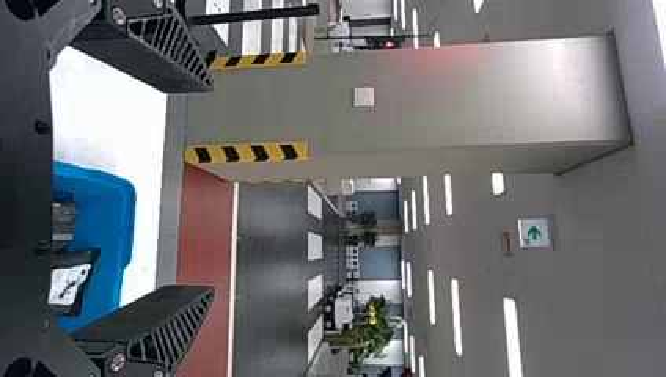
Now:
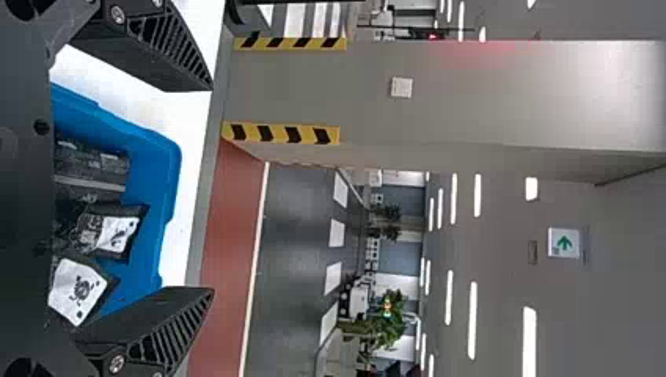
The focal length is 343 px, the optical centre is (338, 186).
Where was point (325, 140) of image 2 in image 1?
[293, 155]
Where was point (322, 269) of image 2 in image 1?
[303, 284]
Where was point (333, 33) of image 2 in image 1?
[292, 48]
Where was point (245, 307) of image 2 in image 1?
[227, 333]
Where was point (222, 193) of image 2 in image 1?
[191, 219]
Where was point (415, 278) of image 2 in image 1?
[397, 282]
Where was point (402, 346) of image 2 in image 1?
[391, 351]
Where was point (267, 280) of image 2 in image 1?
[248, 302]
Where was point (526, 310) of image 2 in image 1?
[506, 301]
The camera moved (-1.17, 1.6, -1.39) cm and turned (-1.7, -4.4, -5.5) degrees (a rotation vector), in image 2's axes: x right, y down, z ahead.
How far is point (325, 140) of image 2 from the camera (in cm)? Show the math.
Match in image 1: (293, 155)
Lens distortion: small
Without the rotation = (293, 155) rotated by (1.7, 4.4, 5.5) degrees = (323, 142)
Disparity in x = 323 − 325 = -2 px, too small to triangulate
Depth ≈ 215.3 cm
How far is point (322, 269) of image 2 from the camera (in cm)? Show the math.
Match in image 1: (303, 284)
Lens distortion: small
Without the rotation = (303, 284) rotated by (1.7, 4.4, 5.5) degrees = (321, 270)
Disparity in x = 321 − 322 = -1 px, too small to triangulate
Depth ≈ 633.7 cm
